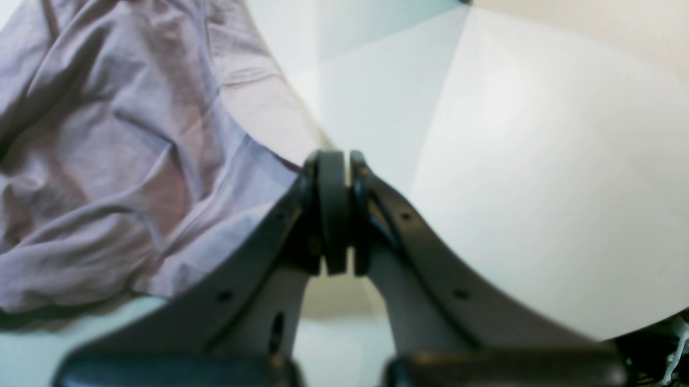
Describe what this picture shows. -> A dark two-fingered gripper is held over a pale, smooth surface, with a wrinkled greyish-purple cloth lying on the left.
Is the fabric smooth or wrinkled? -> Wrinkled
Between the point at x=88, y=278 and the point located at x=134, y=162, what's the distance? -> The distance of the point at x=88, y=278 from the point located at x=134, y=162 is about 3.2 inches.
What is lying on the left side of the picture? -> A greyish-purple piece of cloth
What's the range from the camera to the point located at x=134, y=162? -> From the viewpoint of this photo, the point located at x=134, y=162 is 8.2 inches away.
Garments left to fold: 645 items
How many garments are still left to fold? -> 645 items
